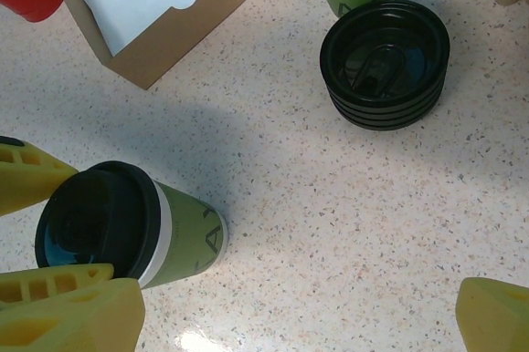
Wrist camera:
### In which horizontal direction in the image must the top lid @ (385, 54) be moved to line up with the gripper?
Left.

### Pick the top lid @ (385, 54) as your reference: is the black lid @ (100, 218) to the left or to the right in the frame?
Left.

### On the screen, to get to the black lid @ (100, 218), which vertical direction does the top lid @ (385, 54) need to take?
Down.

